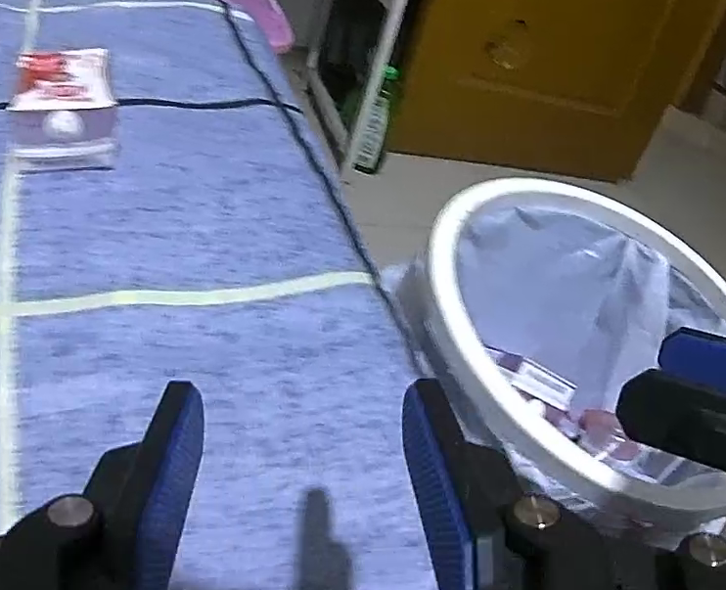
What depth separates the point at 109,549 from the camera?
72 mm

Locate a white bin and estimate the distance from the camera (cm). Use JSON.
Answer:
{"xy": [554, 459], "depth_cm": 22.9}

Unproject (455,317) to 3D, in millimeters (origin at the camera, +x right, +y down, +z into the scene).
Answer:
(41, 10, 268)

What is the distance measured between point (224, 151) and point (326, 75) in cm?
115.9

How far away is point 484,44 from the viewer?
3.990 ft

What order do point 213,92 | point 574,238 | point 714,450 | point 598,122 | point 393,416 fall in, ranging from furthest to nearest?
point 598,122, point 574,238, point 213,92, point 393,416, point 714,450

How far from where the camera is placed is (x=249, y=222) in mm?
271

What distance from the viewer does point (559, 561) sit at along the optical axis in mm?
71

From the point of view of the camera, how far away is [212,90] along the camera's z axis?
35.1cm

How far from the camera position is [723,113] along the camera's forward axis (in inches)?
101.54

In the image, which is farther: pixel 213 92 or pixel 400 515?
pixel 213 92

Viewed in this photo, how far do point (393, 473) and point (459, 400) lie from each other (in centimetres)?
6.3

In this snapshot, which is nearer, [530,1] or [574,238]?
[574,238]

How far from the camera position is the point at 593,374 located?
429 millimetres

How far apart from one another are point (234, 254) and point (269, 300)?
29 millimetres

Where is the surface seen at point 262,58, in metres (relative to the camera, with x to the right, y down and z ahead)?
(-0.072, -0.173, 0.413)

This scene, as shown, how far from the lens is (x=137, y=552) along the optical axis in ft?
0.24

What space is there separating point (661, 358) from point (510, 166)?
1369mm

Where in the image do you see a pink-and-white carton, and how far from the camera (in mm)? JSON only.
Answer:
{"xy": [65, 116], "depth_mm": 239}
